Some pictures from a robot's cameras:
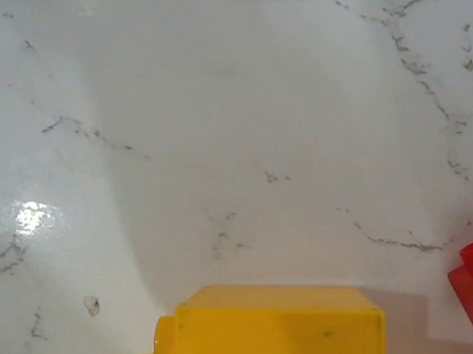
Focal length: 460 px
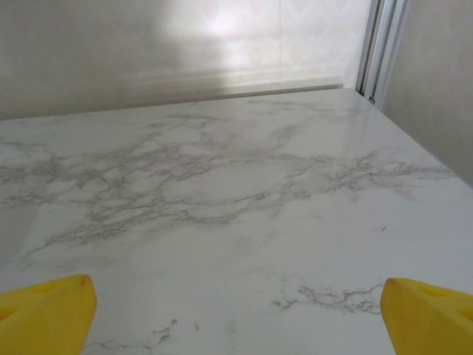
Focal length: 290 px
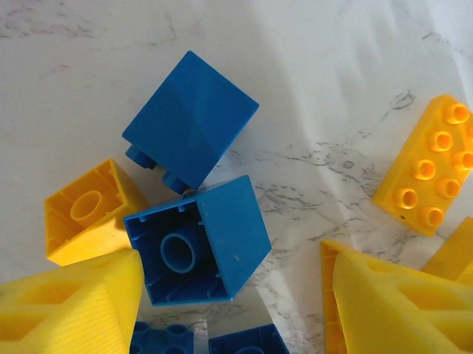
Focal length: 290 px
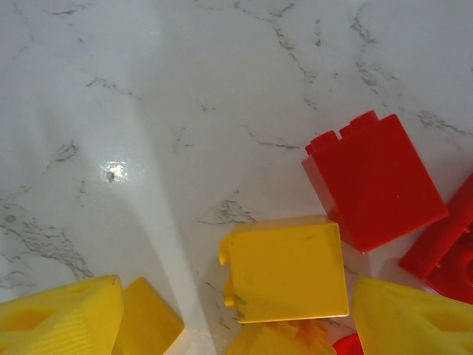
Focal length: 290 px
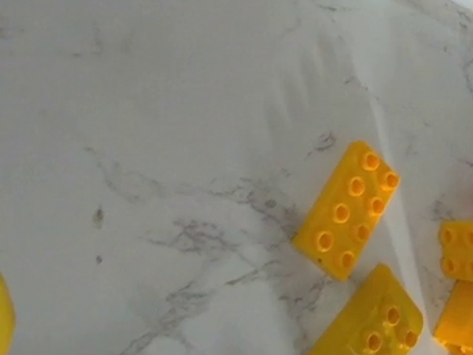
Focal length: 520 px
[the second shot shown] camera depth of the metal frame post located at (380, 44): 44 cm.
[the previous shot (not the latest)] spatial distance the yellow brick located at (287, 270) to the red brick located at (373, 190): 4 cm.
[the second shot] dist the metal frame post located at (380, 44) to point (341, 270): 38 cm.
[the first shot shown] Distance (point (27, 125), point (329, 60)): 8 cm.
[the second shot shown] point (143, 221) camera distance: 25 cm.
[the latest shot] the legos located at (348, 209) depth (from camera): 25 cm.
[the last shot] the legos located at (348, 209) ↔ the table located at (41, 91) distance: 15 cm.
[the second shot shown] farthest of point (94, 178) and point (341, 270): Point (94, 178).
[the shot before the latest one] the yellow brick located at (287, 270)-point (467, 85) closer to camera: The yellow brick located at (287, 270).
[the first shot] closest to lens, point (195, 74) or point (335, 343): Point (335, 343).
